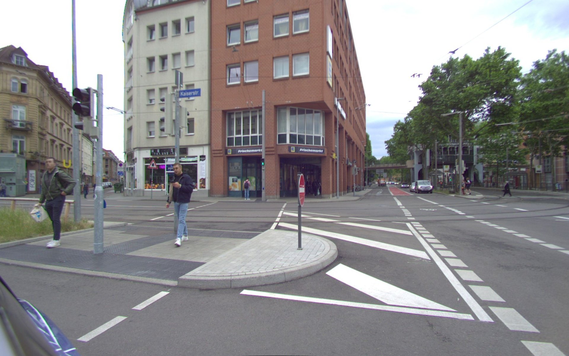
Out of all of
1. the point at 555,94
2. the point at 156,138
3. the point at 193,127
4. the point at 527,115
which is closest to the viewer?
the point at 156,138

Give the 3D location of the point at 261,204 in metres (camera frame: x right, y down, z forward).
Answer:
(-1.29, 1.85, 20.65)

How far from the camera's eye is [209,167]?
84.3 feet

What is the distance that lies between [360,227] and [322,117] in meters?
17.8

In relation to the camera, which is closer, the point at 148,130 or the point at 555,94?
the point at 148,130

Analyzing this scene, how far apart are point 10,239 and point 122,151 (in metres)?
28.2

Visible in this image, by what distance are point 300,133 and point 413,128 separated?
47.0 meters

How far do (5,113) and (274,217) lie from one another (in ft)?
135

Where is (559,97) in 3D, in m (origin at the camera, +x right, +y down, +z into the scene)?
(34.45, -9.49, 36.41)

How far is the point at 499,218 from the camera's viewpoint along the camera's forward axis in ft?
37.3

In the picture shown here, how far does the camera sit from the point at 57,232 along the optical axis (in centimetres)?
649

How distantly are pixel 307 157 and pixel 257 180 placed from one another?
4924 mm

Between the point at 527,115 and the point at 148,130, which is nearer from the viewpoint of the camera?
the point at 148,130

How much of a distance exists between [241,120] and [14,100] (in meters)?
29.8

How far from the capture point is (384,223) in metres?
10.1

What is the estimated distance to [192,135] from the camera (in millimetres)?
26226

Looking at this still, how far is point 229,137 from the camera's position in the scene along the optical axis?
25.6m

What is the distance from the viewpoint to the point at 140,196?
2780 centimetres

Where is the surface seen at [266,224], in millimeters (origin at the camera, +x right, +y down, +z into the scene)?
(-460, 1523, 9776)

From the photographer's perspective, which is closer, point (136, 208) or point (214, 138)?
point (136, 208)

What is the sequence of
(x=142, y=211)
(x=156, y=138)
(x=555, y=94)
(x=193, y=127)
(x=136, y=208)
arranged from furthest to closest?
1. (x=555, y=94)
2. (x=193, y=127)
3. (x=156, y=138)
4. (x=136, y=208)
5. (x=142, y=211)

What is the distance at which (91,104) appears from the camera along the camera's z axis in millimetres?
5597

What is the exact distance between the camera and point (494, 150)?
187 ft
